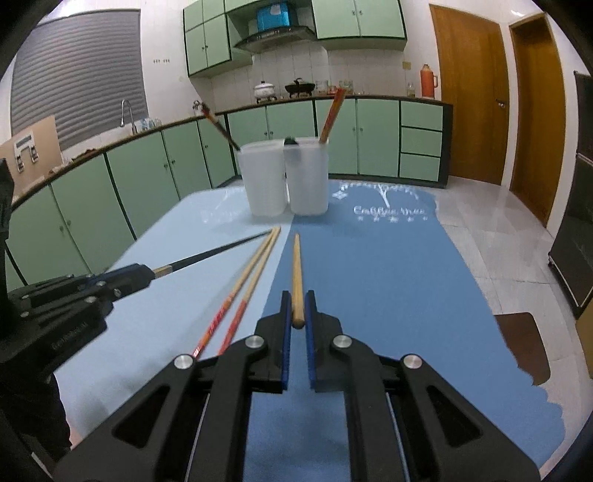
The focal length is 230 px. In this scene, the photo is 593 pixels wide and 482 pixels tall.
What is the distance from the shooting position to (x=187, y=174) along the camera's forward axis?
1682 millimetres

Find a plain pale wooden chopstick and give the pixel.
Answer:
[297, 267]

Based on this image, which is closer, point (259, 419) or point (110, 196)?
point (259, 419)

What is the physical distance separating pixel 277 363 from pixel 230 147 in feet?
8.101

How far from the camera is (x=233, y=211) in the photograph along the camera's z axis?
43.8 cm

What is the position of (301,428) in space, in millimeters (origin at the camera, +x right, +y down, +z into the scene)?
(3, 135, 125)

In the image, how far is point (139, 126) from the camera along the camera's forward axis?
5.113 feet

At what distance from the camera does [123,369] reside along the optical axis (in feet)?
0.520

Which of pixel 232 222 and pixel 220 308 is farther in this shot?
pixel 232 222

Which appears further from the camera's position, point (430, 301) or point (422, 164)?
point (422, 164)

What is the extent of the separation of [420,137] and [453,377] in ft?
6.381

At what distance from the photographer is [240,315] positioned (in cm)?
21.9

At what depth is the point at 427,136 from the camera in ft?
4.978

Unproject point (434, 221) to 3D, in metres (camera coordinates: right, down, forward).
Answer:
(0.234, -0.037, 0.337)

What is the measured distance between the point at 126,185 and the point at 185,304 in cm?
145.5

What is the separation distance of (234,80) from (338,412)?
3.103 metres

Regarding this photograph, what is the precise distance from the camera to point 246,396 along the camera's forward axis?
58 mm

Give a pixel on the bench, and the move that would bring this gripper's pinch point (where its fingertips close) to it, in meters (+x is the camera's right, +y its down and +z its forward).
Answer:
(389,278), offset (0.105, 0.005, 0.116)

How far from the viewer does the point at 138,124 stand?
1.540m
